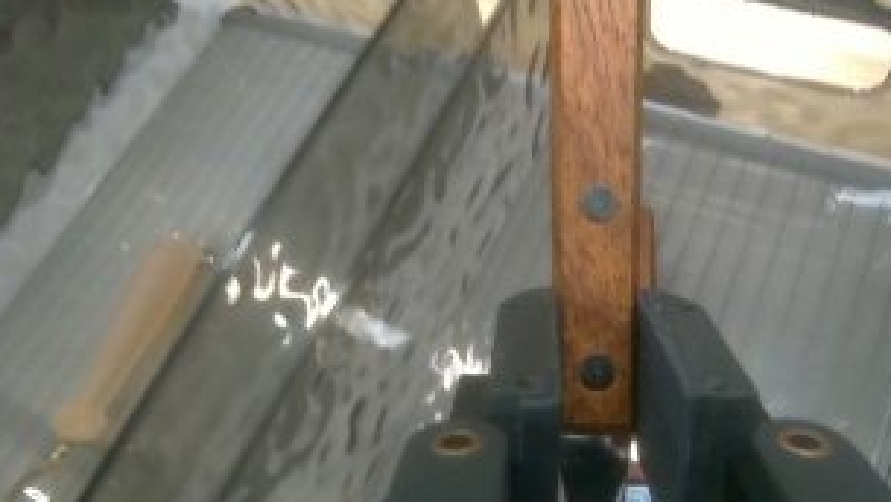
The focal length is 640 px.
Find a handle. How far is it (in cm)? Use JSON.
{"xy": [156, 304], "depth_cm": 23.7}
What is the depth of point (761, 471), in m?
0.065
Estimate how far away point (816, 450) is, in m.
0.067
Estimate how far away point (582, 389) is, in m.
0.088
